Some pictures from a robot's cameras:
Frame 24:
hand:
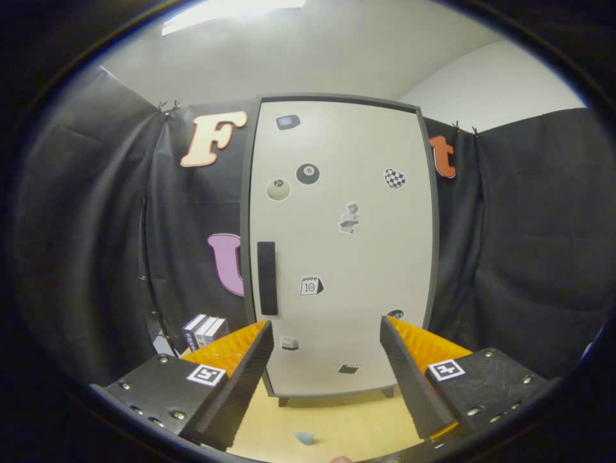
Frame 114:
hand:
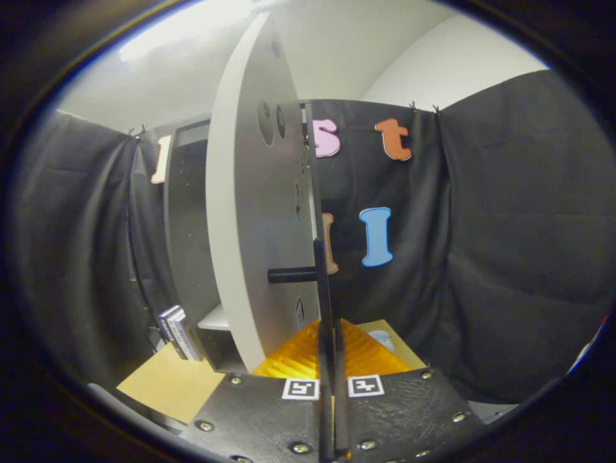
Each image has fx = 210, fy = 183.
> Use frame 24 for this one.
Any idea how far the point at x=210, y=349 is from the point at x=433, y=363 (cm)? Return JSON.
{"value_cm": 11.3}
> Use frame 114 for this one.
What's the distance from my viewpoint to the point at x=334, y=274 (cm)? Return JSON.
{"value_cm": 43.7}
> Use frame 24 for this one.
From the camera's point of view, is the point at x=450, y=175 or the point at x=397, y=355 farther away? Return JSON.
{"value": "point at x=450, y=175"}
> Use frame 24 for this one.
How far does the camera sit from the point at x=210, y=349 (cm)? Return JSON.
{"value_cm": 8.8}
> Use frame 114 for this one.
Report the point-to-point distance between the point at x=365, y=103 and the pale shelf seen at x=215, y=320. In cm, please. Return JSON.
{"value_cm": 58.3}
